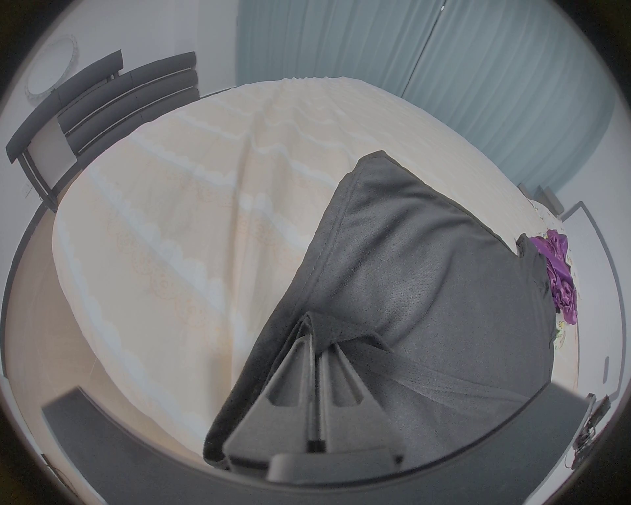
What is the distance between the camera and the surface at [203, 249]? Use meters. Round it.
About 0.11 meters.

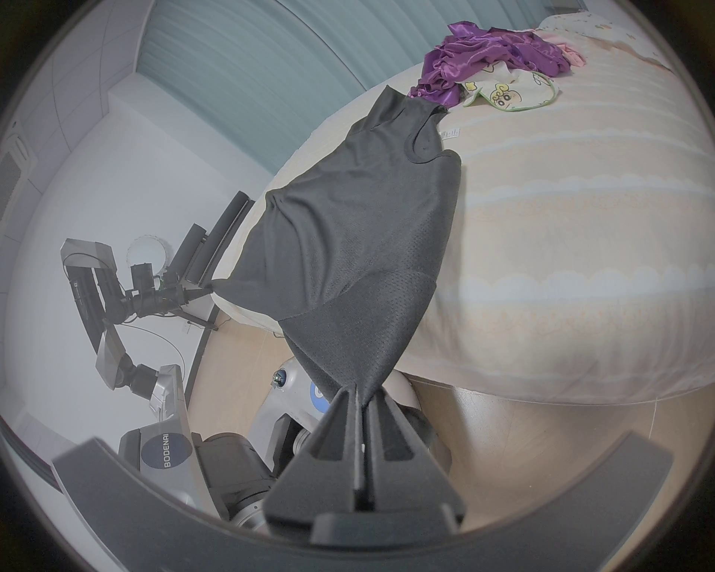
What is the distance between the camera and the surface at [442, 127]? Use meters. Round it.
About 0.21 meters.

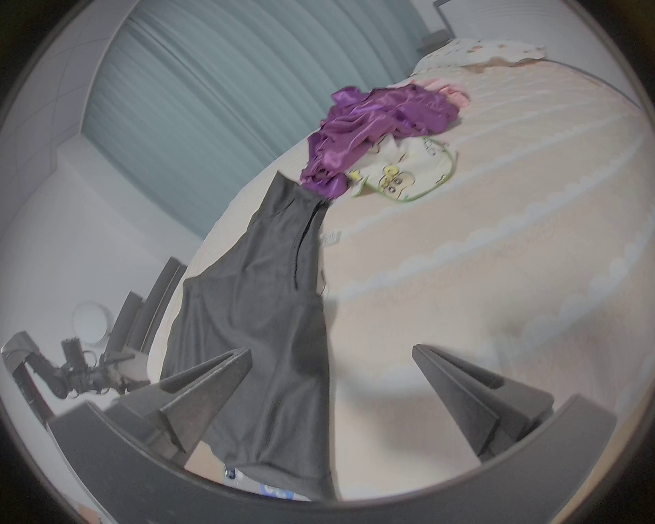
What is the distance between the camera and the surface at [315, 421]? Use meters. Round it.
About 0.09 meters.

